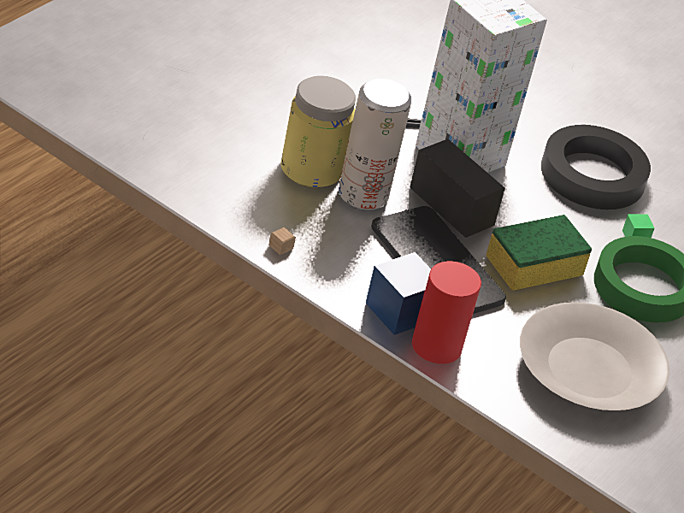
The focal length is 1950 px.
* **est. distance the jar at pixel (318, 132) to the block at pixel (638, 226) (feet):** 1
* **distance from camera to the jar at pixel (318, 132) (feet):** 6
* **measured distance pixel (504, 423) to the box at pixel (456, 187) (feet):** 1
